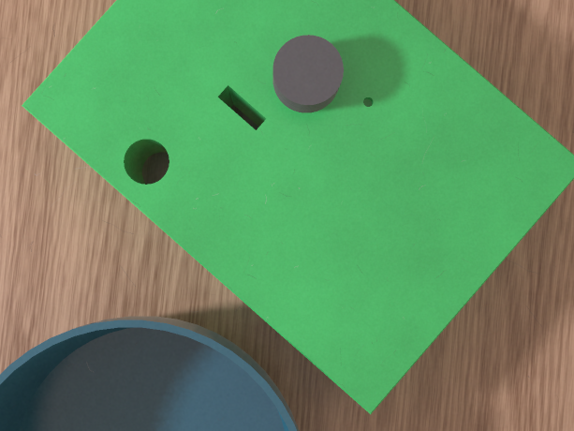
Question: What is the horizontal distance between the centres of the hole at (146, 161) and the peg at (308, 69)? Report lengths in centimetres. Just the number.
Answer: 7.4

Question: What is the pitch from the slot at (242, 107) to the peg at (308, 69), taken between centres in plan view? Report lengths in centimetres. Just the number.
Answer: 2.9

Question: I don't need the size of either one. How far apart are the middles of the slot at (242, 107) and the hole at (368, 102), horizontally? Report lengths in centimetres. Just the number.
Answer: 5.2

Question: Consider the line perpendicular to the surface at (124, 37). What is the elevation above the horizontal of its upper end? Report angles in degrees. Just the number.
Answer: 90

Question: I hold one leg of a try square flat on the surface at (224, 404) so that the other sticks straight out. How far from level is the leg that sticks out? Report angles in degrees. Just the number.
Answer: 90

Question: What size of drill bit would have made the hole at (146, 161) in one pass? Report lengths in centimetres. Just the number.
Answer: 1.9

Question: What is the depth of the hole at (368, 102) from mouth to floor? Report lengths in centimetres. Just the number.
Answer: 0.4

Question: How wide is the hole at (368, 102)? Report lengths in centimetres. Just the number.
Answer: 0.4

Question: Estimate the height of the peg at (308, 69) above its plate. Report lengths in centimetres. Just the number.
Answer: 1.9

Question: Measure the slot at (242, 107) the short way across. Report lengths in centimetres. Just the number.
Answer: 0.7

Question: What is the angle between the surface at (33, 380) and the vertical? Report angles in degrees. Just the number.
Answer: 9

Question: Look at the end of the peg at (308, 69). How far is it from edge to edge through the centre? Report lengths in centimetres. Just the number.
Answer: 2.8

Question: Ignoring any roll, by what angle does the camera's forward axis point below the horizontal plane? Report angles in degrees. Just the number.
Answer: 88

